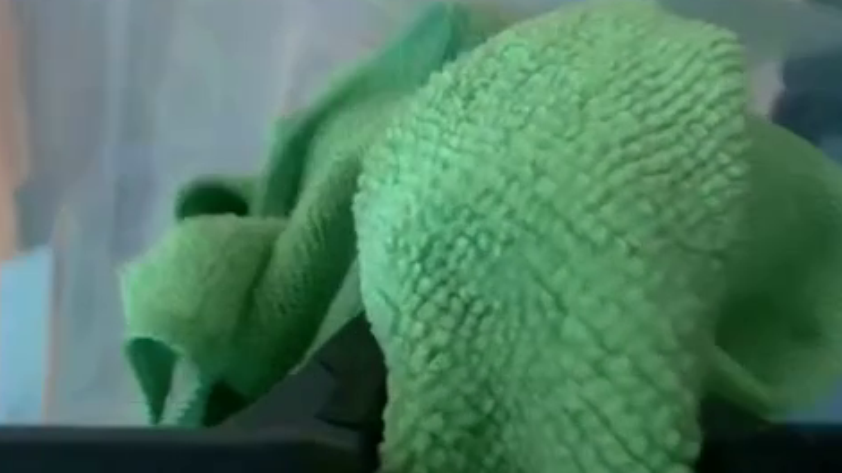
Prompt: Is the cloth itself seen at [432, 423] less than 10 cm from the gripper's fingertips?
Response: Yes.

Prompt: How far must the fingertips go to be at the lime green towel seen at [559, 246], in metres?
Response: 0.046 m.

